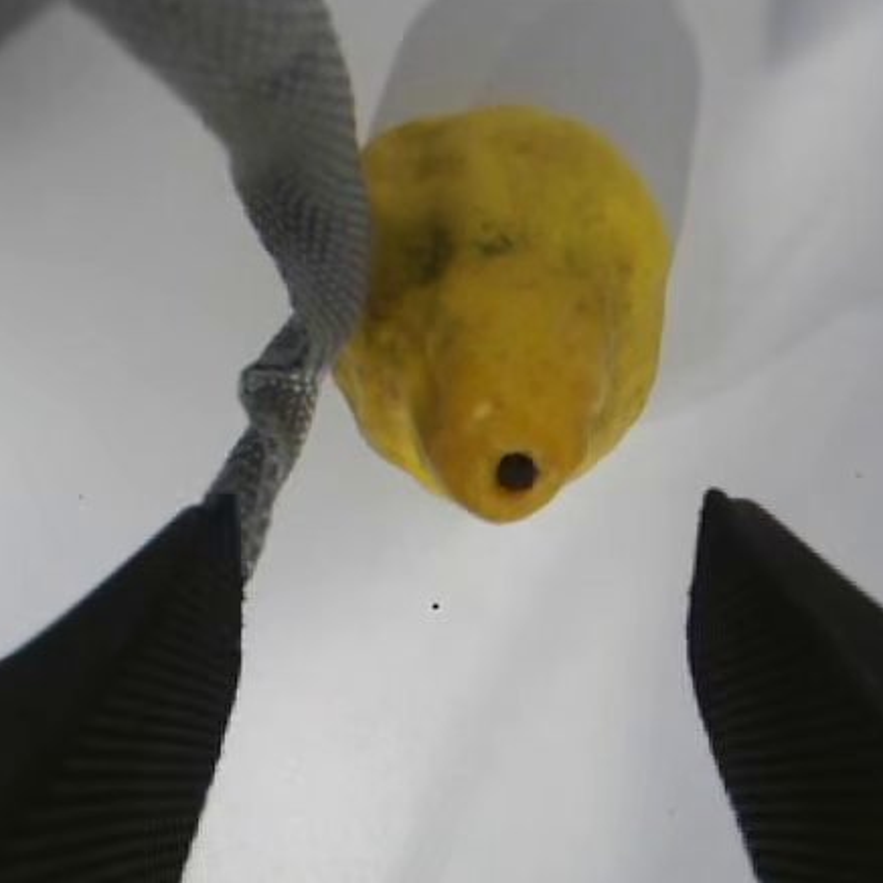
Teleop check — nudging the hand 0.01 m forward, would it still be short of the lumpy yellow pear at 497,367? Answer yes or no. yes
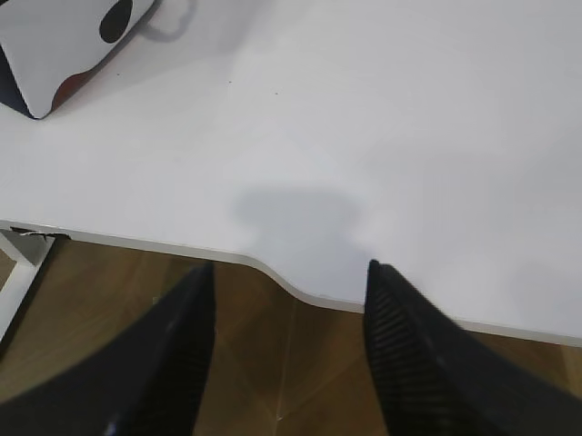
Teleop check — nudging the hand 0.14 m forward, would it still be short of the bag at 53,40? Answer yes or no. yes
